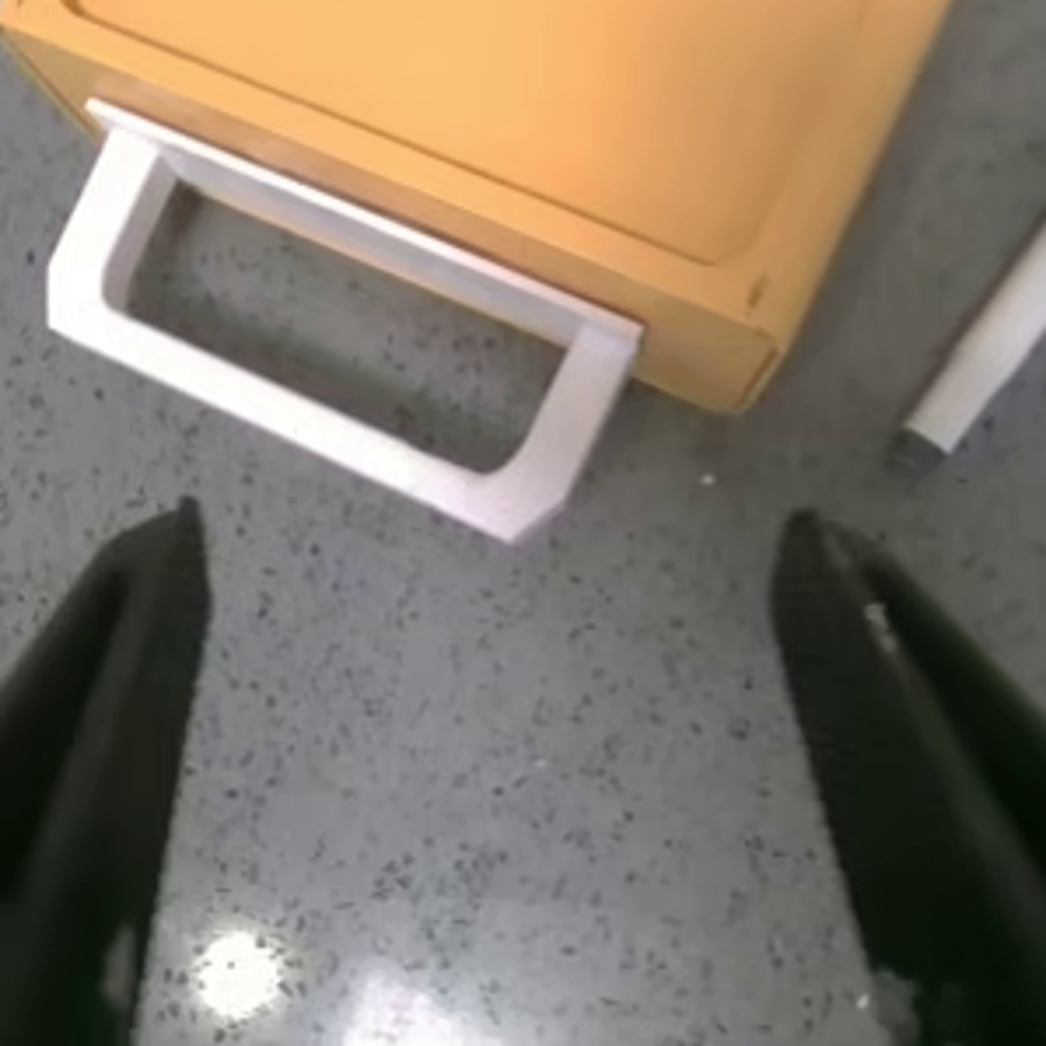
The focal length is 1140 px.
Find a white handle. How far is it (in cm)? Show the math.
Location: (498, 502)
Edge pixels: (74, 212), (592, 442)
Size in pixels = √((592 − 74)² + (442 − 212)²) = 567 px
Physical size ≈ 14.6 cm
Distance = focal length × physical size / size in pixels = 1140 × 14.6 / 567 = 29.4 cm
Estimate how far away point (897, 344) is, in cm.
30.0
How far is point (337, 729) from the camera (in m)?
0.316
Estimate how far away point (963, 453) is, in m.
0.296
